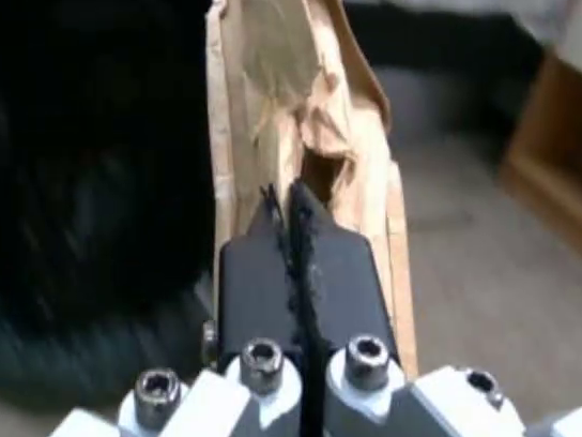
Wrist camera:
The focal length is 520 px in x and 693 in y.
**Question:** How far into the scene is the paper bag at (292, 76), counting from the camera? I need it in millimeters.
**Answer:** 149 millimeters or so.

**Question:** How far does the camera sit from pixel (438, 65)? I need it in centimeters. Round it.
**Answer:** Somewhere near 124 centimeters.

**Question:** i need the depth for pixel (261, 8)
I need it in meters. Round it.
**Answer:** It's roughly 0.15 meters from the lens.

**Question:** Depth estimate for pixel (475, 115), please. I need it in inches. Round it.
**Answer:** Depth: 66 inches.

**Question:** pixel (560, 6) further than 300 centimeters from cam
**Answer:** nope

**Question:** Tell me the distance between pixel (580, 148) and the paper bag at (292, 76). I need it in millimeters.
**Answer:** Straight line: 1604 millimeters.

